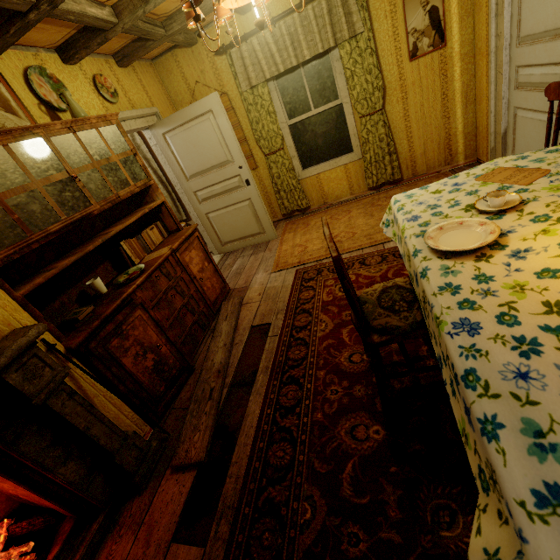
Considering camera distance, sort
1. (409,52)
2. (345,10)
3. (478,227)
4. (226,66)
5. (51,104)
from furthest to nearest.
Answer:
(226,66) → (409,52) → (345,10) → (51,104) → (478,227)

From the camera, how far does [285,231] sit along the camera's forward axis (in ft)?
15.2

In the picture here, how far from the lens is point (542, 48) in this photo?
2400mm

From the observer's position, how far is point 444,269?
1193mm

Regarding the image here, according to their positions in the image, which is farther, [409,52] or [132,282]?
[409,52]

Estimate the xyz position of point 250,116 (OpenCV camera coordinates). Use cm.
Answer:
(-44, -246, 422)

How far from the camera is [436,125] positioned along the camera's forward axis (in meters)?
3.96

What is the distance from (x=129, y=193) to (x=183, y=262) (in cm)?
80

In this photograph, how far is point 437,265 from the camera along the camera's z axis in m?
1.23

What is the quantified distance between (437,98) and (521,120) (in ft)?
4.06

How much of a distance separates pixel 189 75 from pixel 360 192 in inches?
124

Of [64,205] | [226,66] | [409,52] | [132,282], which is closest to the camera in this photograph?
[64,205]

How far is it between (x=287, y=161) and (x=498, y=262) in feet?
12.9

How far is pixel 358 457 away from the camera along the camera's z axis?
60.0 inches

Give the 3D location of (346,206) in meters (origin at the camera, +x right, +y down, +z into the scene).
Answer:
(1.08, -1.20, 4.56)

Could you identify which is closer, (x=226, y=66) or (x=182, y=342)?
(x=182, y=342)

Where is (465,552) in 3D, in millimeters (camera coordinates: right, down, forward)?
(733, 1080, 1109)

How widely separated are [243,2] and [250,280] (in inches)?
104

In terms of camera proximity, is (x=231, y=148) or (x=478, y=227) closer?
(x=478, y=227)

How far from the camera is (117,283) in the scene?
7.88 ft

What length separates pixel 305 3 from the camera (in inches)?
133

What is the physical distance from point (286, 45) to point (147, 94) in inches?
78.4

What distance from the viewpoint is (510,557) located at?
0.57 meters
